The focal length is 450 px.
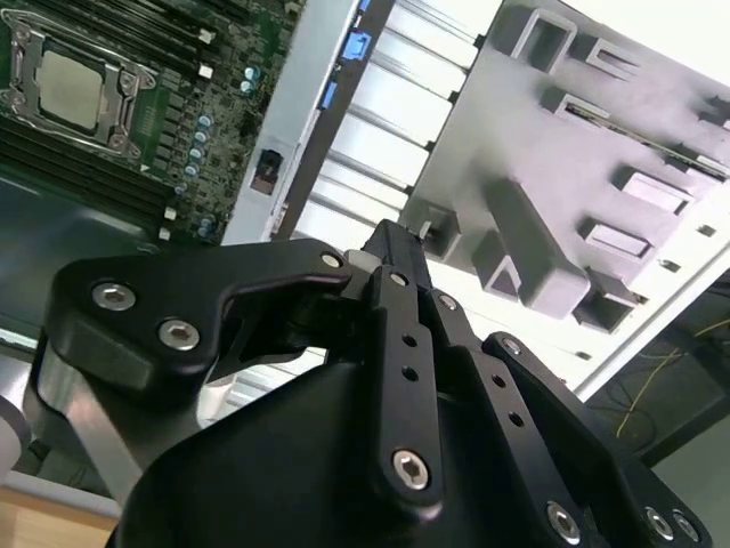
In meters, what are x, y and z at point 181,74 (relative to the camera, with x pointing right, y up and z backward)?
(-0.126, 0.137, -0.312)

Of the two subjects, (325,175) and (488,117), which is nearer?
(488,117)

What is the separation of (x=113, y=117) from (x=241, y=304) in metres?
0.304

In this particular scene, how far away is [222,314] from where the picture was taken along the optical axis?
0.082 m

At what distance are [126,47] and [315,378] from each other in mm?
317

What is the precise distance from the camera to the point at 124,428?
2.60 inches

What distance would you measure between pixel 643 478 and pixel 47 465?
6.772 feet

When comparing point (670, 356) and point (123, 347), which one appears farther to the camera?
point (670, 356)

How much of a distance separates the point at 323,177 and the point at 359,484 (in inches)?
12.75

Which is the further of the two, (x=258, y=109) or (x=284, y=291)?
(x=258, y=109)

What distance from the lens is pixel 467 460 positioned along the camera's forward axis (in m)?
0.079

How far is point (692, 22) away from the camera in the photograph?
29.8cm

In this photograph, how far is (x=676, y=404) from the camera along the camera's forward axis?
5.270 ft

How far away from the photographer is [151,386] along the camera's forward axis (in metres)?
0.067

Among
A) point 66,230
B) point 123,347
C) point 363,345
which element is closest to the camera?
point 123,347

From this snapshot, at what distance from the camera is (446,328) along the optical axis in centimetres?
11.3

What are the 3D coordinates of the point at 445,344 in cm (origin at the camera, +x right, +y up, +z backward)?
(2.0, -1.7, -10.8)

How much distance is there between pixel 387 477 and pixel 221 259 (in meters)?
0.056

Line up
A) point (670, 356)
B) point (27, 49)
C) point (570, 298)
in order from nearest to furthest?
1. point (570, 298)
2. point (27, 49)
3. point (670, 356)

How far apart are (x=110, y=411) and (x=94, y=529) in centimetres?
112.9

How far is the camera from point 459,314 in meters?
0.124

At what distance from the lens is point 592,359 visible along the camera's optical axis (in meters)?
0.460

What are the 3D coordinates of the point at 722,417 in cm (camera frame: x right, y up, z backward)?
(126.8, -51.4, -157.6)
